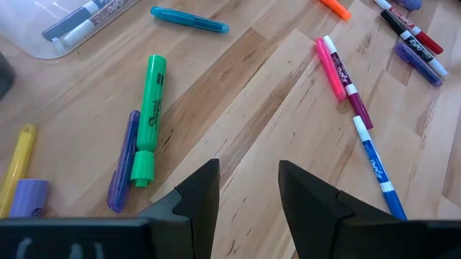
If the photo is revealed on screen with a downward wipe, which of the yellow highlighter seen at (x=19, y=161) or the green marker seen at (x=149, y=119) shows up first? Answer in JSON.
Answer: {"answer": "the green marker"}
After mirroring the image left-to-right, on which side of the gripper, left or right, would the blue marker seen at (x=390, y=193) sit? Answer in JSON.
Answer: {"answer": "left"}
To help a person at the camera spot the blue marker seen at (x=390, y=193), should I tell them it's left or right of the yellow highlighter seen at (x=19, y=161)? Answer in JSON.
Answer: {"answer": "right"}
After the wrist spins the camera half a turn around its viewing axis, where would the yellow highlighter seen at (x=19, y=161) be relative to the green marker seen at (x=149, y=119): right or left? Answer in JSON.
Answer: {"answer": "right"}
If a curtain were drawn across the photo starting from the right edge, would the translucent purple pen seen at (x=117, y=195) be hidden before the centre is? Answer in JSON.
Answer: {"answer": "no"}
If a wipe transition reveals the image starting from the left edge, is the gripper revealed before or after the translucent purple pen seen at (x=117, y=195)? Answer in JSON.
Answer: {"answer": "after"}
